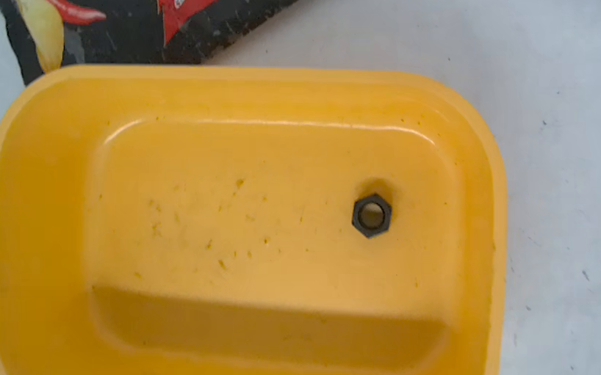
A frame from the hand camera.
**camera to pixel (316, 355) distance pls
Roughly is fine.**
29 centimeters

**Kindly provide the distance between pixel (151, 100) and pixel (8, 140). Roughly is fine.**
7 centimeters

**the depth at pixel (38, 320)? Roughly is fine.**
28 centimeters

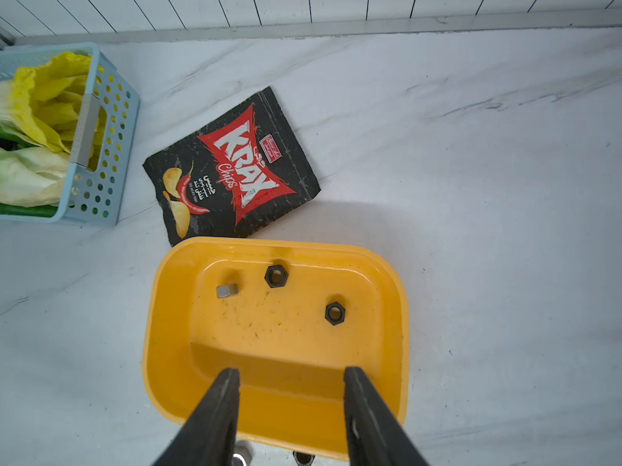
**camera to pixel (433, 358) distance pls
Roughly is fine.**
28 centimeters

**Kindly provide the distance between pixel (34, 408) and pixel (132, 106). Roughly is fine.**
41 centimeters

**the depth at pixel (6, 306)? Roughly is fine.**
35 centimeters

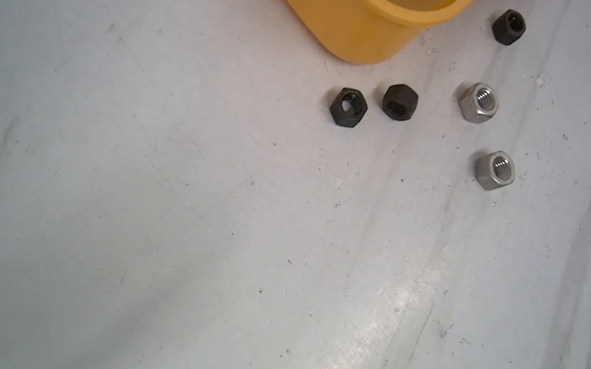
**camera to pixel (412, 311) distance pls
Roughly is fine.**
23 centimeters

**Kindly provide the distance between pixel (530, 110) and pixel (571, 109). Roughly is fine.**
5 centimeters

**the depth at pixel (306, 22)? Roughly is fine.**
23 centimeters

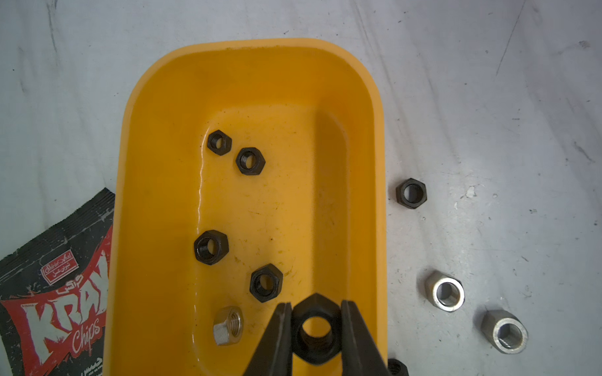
**camera to pixel (292, 296) distance pls
Roughly is fine.**
18 centimeters

**Kindly provide the distance between pixel (192, 21) and pixel (65, 61). Roughly is fine.**
13 centimeters

**the depth at pixel (137, 55)? Roughly is fine.**
21 centimeters

